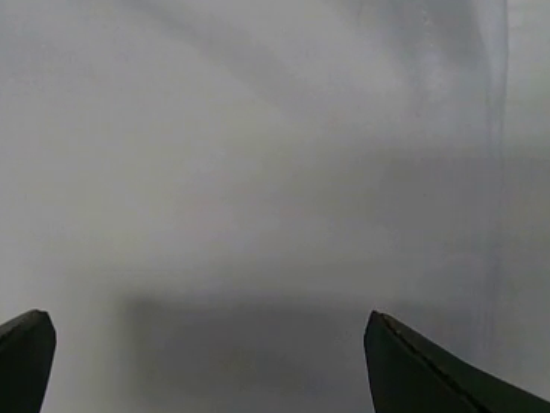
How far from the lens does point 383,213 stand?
6.56 inches

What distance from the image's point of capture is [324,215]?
16.9 centimetres

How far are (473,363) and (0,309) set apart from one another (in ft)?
0.493

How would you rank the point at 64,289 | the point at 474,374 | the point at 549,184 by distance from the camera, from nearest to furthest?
1. the point at 474,374
2. the point at 549,184
3. the point at 64,289

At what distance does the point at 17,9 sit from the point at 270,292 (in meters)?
0.111

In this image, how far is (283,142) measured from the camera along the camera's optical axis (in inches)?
6.58

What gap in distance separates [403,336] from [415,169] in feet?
0.180

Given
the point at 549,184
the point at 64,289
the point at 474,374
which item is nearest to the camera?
the point at 474,374

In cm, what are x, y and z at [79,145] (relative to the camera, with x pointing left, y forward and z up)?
(5.9, 17.4, 1.8)

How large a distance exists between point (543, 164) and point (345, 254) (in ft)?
0.187

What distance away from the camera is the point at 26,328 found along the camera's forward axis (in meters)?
0.125

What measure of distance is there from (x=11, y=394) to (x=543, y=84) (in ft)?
0.486

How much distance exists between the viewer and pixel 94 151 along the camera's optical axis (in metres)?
0.174

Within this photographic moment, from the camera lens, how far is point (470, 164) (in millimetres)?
162

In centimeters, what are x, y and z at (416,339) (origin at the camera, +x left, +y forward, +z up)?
(-3.0, 12.3, -2.8)

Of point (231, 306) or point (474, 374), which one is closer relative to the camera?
point (474, 374)

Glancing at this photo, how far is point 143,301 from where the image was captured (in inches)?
7.06

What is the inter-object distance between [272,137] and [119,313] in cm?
7.3

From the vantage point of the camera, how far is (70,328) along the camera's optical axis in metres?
0.184

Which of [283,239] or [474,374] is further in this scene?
[283,239]

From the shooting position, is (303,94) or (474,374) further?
(303,94)

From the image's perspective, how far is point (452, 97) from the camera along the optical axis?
16.0 centimetres

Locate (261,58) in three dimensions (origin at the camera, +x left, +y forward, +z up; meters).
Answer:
(0.004, 0.164, 0.040)
